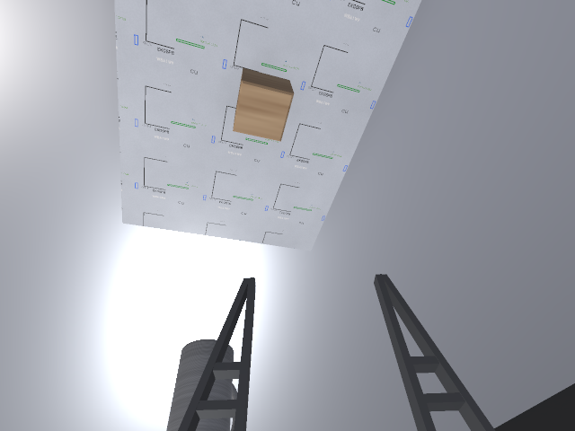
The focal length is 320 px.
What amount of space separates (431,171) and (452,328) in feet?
0.855

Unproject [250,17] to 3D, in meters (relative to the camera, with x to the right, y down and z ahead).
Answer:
(-0.021, -0.111, 0.178)

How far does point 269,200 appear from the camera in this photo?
0.838ft

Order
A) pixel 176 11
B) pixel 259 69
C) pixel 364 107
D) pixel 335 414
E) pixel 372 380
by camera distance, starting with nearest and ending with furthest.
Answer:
pixel 176 11 < pixel 259 69 < pixel 364 107 < pixel 372 380 < pixel 335 414

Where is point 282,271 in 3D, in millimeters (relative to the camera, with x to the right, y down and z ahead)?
(-5, 57, 322)

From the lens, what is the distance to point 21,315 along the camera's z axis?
329mm

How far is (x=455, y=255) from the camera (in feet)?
1.080

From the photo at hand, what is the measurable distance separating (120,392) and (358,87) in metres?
0.500

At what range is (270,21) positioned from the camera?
0.180 meters

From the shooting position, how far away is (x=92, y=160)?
0.231m

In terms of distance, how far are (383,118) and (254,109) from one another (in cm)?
10.2

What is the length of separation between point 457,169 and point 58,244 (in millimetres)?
348

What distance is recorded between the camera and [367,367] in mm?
464

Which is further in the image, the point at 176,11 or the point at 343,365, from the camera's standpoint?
the point at 343,365

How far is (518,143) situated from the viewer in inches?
9.96

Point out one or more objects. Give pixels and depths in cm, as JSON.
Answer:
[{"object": "block", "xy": [262, 105], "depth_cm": 17.9}, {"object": "book", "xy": [199, 98], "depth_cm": 20.2}, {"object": "mug", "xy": [190, 380], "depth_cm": 34.7}]

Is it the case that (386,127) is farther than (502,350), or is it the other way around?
(502,350)

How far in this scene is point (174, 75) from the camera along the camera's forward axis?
0.632 ft
